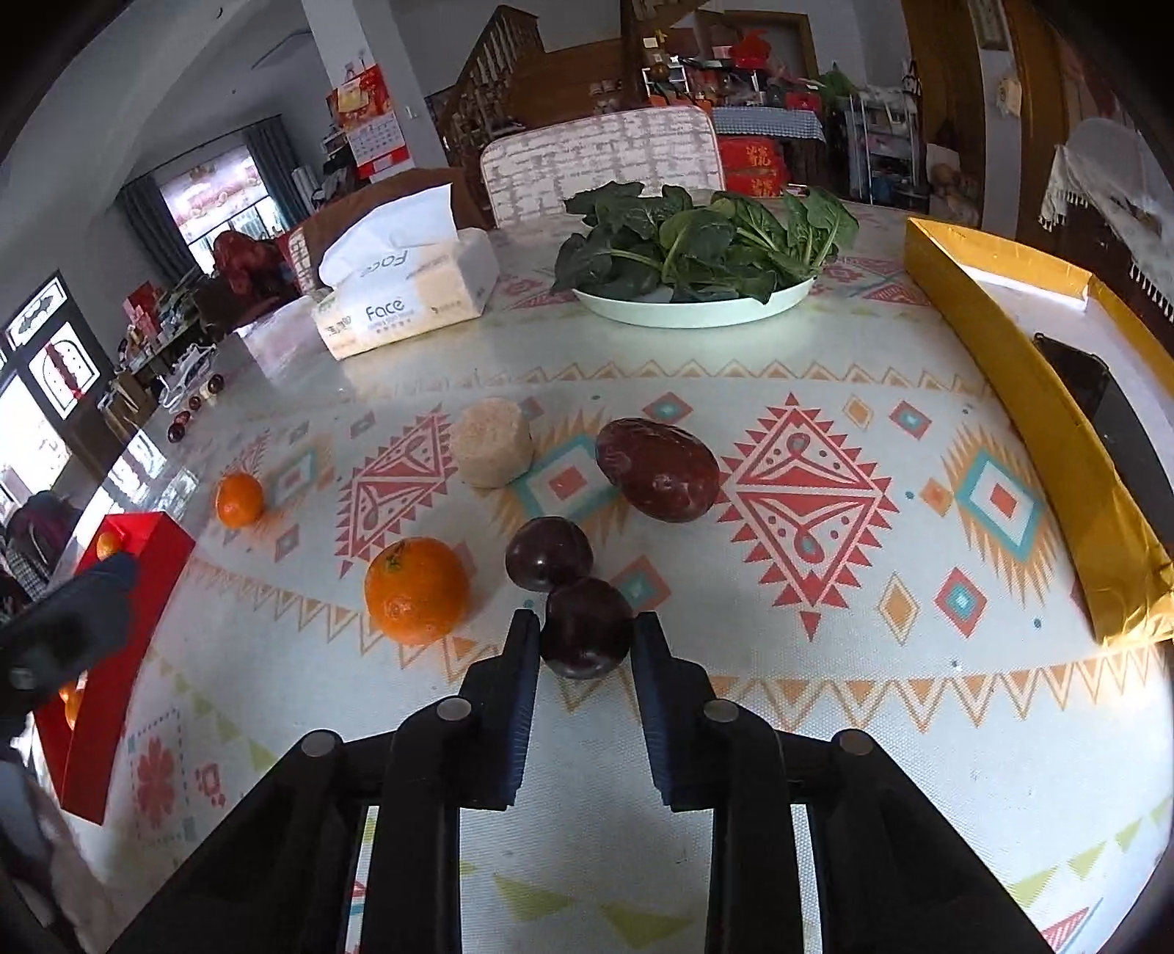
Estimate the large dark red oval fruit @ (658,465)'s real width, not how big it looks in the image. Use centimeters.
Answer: 3.0cm.
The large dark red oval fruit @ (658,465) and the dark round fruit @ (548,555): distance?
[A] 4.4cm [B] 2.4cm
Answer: A
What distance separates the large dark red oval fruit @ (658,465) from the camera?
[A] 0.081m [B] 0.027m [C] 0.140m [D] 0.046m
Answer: C
